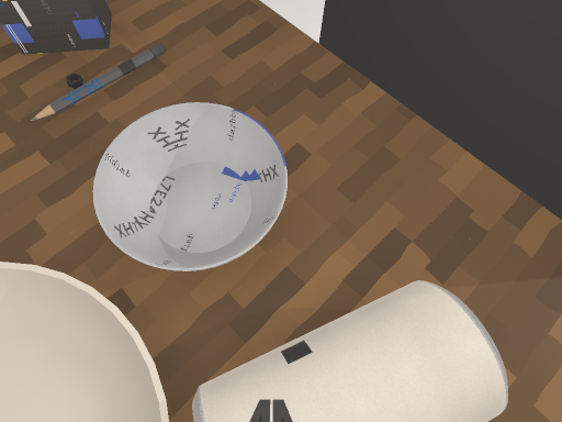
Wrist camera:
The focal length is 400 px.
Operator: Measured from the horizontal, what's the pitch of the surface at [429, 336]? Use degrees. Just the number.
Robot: 15
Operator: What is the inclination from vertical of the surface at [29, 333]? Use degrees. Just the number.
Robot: 53
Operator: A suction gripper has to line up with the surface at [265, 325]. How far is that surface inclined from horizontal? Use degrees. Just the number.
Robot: 0
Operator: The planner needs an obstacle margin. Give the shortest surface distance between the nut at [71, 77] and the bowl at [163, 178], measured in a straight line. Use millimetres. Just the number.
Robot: 90
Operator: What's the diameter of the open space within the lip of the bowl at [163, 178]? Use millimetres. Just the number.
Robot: 103
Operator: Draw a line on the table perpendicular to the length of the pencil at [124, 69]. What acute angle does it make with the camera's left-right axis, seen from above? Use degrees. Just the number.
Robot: 44
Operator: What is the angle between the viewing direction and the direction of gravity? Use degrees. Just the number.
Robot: 25
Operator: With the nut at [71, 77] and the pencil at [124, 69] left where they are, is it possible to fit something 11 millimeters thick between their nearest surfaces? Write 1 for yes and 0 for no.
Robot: 0
